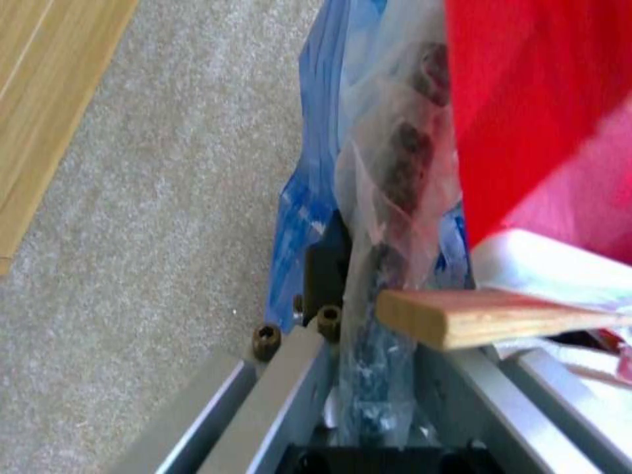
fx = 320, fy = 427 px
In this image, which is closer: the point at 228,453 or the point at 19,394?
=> point at 228,453
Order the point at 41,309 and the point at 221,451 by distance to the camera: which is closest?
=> point at 221,451
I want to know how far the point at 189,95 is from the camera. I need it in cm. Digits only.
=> 40.4
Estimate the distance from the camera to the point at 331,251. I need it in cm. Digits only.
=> 12.7
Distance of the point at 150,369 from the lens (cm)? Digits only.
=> 37.3
